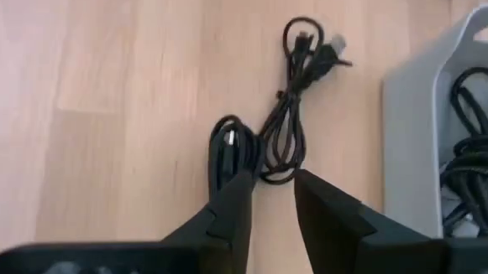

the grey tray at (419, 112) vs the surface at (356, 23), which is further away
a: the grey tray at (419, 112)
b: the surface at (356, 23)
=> b
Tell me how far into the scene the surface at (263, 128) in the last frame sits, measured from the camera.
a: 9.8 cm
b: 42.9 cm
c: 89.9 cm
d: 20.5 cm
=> d
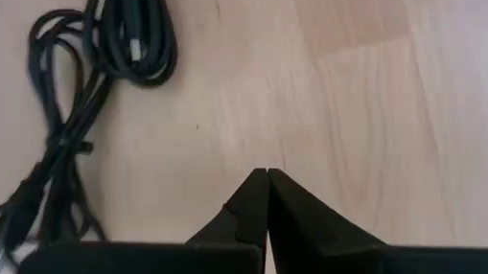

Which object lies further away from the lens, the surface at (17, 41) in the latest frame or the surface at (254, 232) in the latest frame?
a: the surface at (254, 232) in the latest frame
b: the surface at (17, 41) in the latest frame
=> b
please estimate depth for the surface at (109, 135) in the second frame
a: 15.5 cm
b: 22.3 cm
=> a
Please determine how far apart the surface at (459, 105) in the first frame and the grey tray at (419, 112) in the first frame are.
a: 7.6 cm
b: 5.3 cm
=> a
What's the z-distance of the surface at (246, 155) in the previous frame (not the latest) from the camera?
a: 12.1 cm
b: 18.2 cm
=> b
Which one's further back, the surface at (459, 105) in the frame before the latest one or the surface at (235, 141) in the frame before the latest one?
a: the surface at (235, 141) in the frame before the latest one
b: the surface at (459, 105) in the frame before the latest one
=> b
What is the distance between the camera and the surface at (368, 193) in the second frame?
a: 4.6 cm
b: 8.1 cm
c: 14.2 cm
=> c
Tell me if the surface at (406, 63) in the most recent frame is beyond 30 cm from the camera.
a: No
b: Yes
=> a
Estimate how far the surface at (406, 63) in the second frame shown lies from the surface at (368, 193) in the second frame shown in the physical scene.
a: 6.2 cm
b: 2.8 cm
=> a
